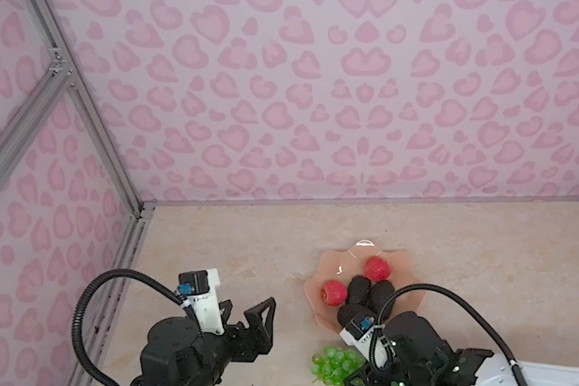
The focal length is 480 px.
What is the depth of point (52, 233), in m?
0.945
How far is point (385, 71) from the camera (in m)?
0.998
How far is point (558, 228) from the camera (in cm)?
118.6
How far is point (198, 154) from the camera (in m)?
1.160
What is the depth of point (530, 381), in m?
0.560
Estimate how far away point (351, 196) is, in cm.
126.5
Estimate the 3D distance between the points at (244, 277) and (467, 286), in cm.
50.5
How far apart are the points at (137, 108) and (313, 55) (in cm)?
41.1
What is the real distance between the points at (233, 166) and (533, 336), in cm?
79.0
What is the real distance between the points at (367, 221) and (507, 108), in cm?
41.4
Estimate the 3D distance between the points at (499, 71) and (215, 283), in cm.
73.7
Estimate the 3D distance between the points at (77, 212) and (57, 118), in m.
0.198
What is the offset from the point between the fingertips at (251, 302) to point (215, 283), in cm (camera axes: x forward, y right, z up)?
-9.3, -3.2, 3.7
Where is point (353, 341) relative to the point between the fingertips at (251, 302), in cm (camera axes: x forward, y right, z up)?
2.4, 16.3, -6.6
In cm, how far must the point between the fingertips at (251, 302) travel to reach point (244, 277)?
35.1
